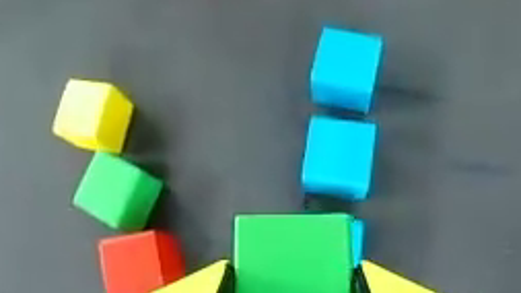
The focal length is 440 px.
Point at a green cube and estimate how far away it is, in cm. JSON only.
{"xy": [291, 258], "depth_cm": 10.4}
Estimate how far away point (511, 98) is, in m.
0.228
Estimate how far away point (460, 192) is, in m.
0.211
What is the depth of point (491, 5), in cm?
25.1
